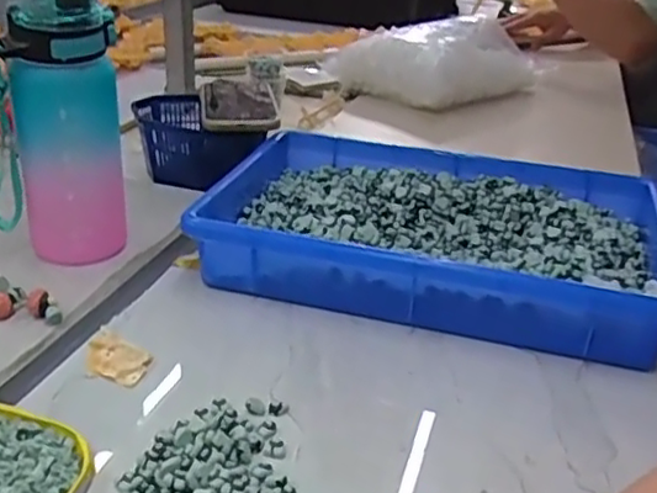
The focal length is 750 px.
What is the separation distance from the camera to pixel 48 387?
472 millimetres

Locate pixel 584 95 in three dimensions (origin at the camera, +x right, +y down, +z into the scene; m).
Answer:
(0.425, -0.250, 1.245)

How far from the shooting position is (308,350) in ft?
1.747

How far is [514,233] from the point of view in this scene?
2.180 ft

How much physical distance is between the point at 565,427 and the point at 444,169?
31.7 centimetres

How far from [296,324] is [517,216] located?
0.792 ft

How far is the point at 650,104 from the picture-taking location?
4.847ft

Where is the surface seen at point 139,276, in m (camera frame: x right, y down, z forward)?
(-0.155, 0.025, 0.612)

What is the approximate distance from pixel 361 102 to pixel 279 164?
0.422 meters

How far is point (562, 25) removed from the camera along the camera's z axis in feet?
5.049

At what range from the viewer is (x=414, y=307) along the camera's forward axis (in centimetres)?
55.3

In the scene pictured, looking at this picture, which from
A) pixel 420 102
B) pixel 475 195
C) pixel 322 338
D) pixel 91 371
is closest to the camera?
pixel 91 371

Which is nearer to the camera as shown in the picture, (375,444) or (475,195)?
(375,444)

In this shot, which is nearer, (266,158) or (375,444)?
(375,444)

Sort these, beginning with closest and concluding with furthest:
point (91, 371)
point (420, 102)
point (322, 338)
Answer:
1. point (91, 371)
2. point (322, 338)
3. point (420, 102)

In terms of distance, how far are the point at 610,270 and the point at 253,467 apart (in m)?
0.323

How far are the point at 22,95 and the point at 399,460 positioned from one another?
14.96 inches

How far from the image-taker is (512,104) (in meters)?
1.178

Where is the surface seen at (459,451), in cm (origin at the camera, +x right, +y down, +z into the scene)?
(7.6, 12.0, 43.8)

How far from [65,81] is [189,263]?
0.181 m

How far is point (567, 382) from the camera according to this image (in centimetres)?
51.6

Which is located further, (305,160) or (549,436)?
(305,160)

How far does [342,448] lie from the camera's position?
1.432 feet
